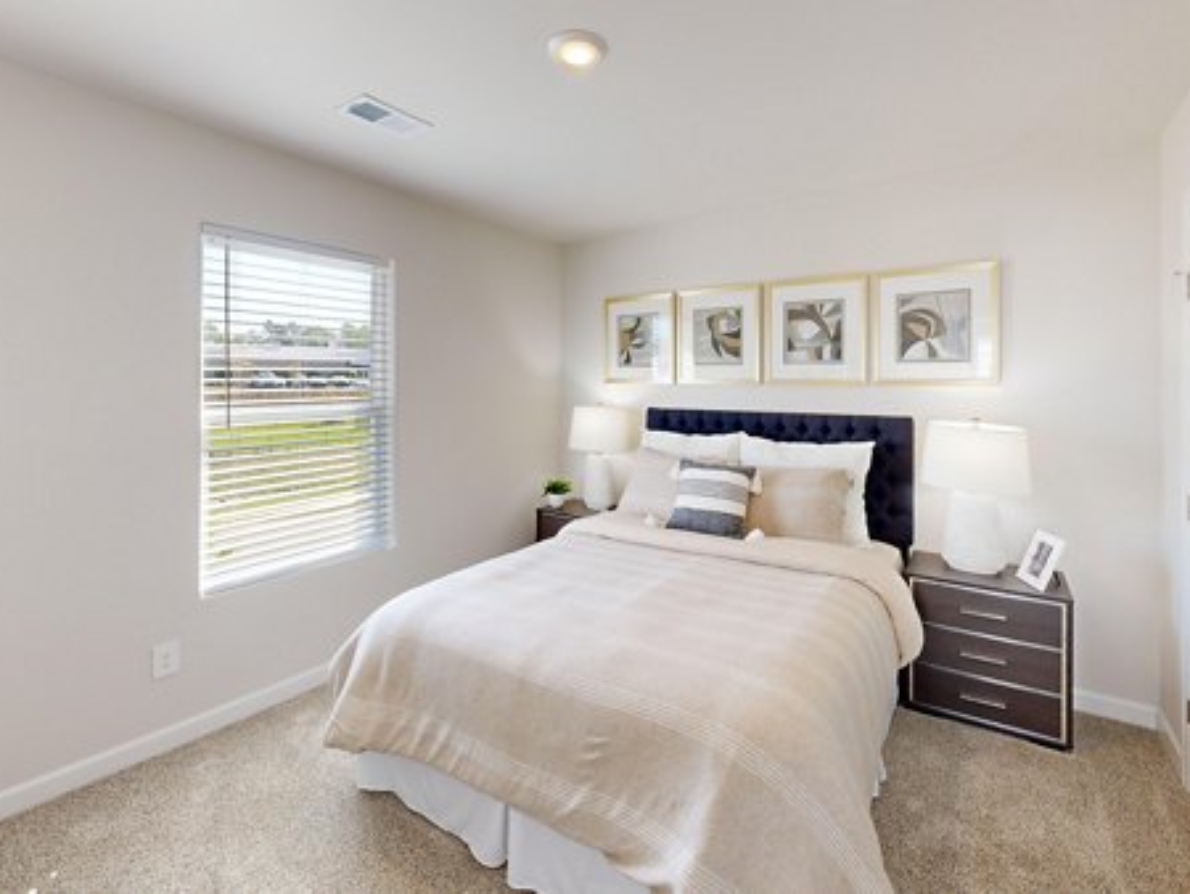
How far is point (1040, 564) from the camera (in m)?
2.551
